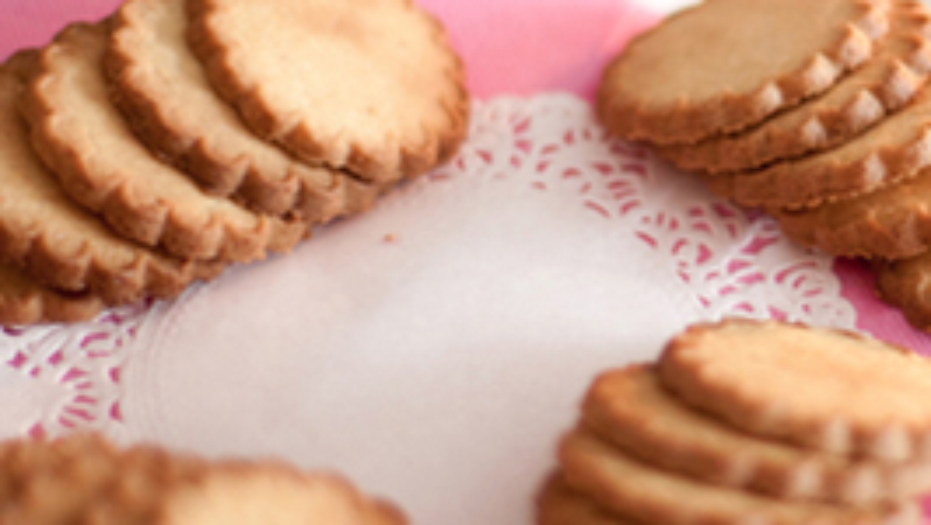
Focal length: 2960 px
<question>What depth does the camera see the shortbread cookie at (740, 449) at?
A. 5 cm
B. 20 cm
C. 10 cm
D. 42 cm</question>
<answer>D.</answer>
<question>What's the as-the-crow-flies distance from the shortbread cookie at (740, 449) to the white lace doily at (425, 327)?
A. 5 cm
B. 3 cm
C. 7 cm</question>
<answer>C.</answer>
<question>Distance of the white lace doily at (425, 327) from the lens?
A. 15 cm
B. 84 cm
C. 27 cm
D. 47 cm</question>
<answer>D.</answer>
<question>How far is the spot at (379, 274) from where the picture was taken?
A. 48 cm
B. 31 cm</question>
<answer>A.</answer>
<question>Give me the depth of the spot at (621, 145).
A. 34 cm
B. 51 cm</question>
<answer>B.</answer>
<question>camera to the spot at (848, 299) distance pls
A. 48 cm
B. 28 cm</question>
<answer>A.</answer>
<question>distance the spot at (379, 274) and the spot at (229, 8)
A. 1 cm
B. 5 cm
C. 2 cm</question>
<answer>B.</answer>
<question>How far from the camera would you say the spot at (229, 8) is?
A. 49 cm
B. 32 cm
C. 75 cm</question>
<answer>A.</answer>
